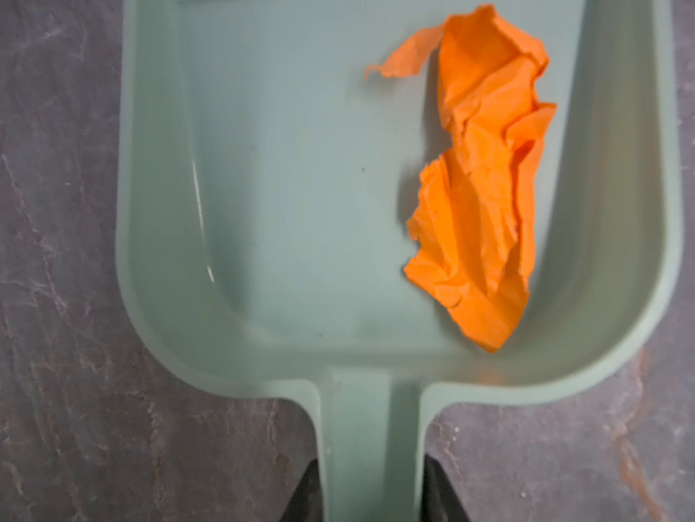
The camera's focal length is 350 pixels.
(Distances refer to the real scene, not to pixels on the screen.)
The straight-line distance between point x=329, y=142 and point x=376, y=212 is 2.7 cm.
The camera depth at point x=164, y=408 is 13.3 cm.
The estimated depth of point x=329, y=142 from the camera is 11.7 cm.
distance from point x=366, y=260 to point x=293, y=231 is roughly 2.7 cm
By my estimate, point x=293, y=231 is 12.0 cm from the camera.
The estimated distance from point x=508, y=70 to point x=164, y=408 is 15.5 cm.
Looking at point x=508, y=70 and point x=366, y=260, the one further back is point x=366, y=260.
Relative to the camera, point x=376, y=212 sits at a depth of 11.5 cm.
